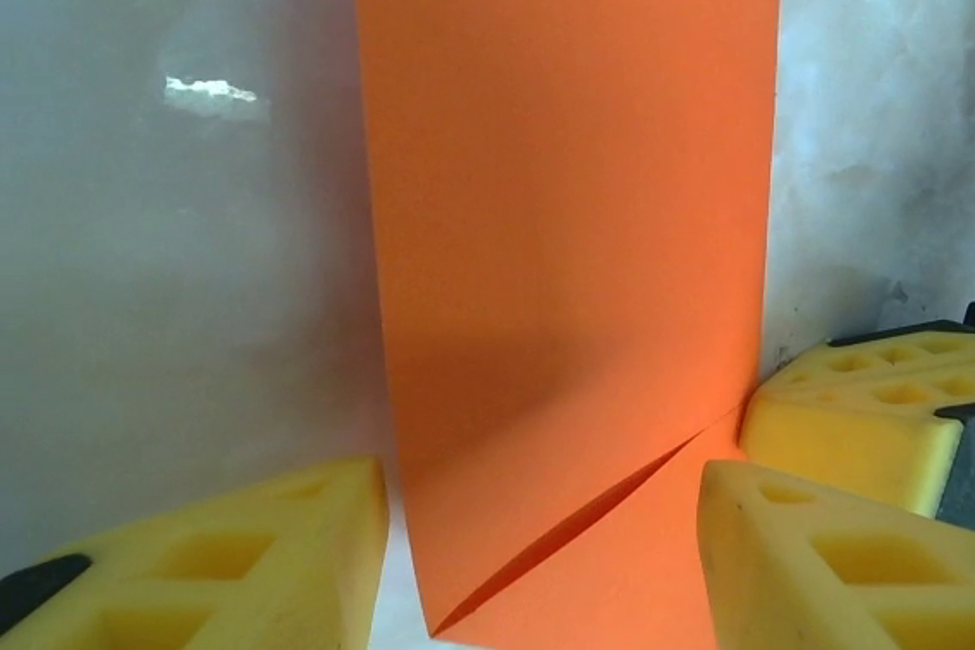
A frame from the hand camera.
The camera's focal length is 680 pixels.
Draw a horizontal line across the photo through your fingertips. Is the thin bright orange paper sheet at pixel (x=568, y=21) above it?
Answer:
yes
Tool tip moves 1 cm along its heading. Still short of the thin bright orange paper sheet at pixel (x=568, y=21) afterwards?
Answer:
yes
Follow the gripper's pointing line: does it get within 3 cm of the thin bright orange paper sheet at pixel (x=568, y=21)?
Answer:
no
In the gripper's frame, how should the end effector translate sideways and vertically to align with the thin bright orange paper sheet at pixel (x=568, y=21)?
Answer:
0.3 cm right, then 5.9 cm up
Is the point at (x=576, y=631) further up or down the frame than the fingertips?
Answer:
down
